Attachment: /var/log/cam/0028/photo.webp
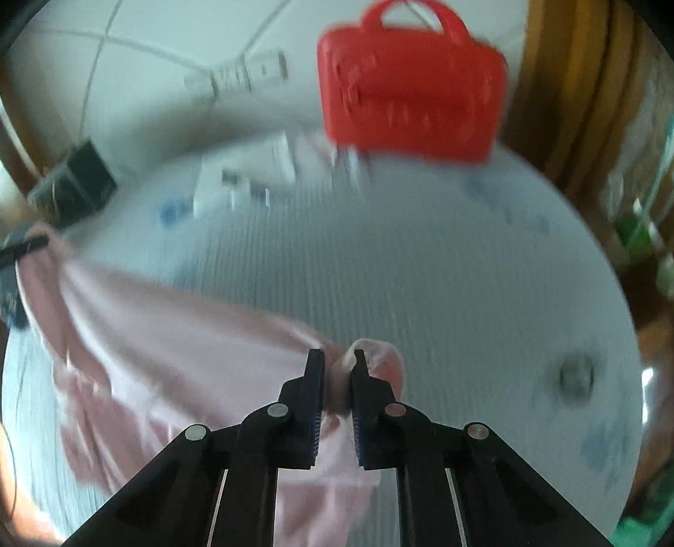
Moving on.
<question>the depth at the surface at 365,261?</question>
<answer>13.2 inches</answer>
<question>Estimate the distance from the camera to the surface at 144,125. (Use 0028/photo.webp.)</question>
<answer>21.4 inches</answer>
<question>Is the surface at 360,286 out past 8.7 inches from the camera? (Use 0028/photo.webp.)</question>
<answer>Yes</answer>
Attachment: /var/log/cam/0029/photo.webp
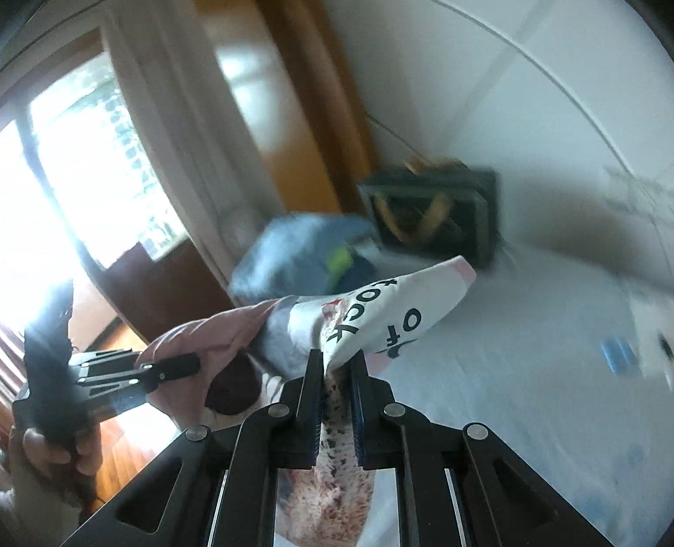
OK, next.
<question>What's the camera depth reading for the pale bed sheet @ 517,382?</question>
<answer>12.7 inches</answer>
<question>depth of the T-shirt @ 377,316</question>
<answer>4.6 inches</answer>
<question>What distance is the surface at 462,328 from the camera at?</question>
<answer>17.4 inches</answer>
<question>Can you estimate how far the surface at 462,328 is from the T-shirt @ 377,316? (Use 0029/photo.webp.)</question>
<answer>15.4 inches</answer>
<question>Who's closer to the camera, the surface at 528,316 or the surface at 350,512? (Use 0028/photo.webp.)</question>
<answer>The surface at 350,512</answer>
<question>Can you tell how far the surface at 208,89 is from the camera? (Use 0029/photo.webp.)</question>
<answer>38.2 inches</answer>
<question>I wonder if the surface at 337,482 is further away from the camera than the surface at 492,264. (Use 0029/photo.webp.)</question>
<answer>No</answer>
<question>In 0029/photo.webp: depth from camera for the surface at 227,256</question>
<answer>51.2 inches</answer>
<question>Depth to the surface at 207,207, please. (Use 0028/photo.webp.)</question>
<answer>16.8 inches</answer>
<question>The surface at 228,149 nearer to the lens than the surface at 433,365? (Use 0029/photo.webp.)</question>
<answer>No</answer>
